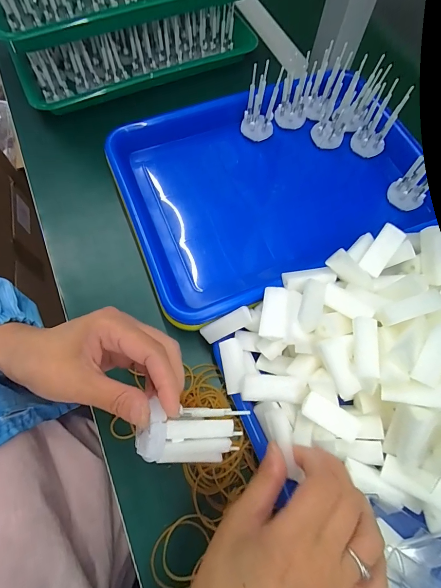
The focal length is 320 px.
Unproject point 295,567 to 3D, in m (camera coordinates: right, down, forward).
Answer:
(0.040, 0.147, 0.170)

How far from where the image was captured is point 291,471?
22.7cm

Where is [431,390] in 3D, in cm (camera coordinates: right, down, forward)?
(15.4, 7.0, 23.1)

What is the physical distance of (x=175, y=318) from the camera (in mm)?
282

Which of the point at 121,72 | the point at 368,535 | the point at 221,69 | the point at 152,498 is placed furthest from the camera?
the point at 221,69

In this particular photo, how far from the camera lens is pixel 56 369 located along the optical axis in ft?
0.67

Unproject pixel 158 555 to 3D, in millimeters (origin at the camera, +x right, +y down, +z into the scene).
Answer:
(-49, 209, 254)

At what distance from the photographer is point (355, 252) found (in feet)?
0.94

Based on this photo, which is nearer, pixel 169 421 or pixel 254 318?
pixel 169 421

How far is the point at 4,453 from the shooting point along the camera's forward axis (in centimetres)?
20.4

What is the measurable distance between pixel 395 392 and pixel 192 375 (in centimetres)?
17.2

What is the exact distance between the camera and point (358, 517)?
0.19 metres

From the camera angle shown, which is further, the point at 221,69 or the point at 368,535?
the point at 221,69

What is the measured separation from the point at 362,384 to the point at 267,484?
10.3 centimetres

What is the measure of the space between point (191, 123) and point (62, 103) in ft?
0.56

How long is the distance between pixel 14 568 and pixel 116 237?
0.61 meters

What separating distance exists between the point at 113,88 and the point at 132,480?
463mm

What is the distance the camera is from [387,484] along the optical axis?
0.24 meters

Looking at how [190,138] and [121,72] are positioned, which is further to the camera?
[121,72]

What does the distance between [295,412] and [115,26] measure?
465 millimetres

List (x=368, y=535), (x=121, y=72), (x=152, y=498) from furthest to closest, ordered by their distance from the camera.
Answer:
(x=121, y=72) > (x=152, y=498) > (x=368, y=535)

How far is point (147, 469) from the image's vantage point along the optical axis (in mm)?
279

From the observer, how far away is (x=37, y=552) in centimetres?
19.8
